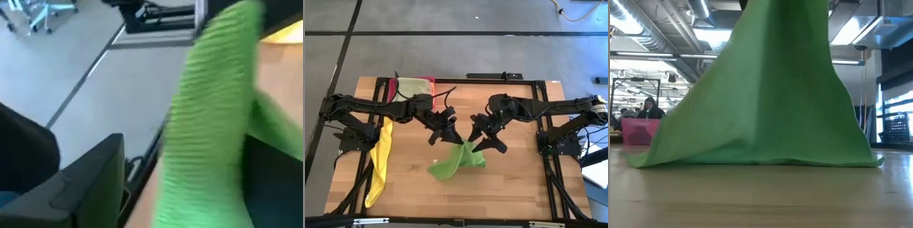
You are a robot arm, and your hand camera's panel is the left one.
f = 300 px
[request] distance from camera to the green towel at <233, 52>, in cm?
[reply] 9.1 centimeters
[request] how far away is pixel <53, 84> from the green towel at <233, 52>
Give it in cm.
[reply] 281.8 centimeters
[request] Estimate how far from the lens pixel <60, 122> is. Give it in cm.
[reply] 234.6 centimeters
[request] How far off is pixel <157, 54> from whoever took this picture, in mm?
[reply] 2319 millimeters
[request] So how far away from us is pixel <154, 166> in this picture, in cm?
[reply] 51.1 centimeters
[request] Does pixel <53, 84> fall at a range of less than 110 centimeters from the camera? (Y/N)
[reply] N
